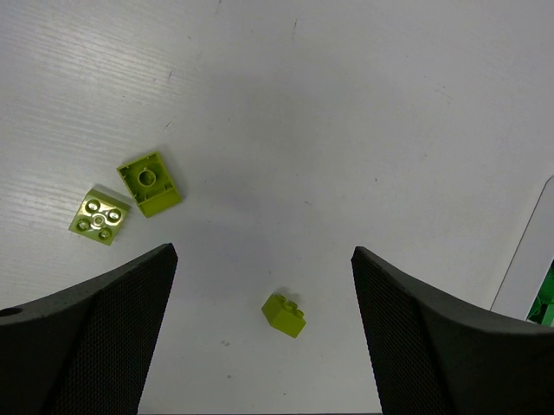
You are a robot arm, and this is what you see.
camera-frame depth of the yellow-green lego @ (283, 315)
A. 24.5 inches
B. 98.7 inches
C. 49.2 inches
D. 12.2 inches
D
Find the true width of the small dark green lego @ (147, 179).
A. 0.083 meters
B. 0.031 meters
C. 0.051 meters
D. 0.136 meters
B
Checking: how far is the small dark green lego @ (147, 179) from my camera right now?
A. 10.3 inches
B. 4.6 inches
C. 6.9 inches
A
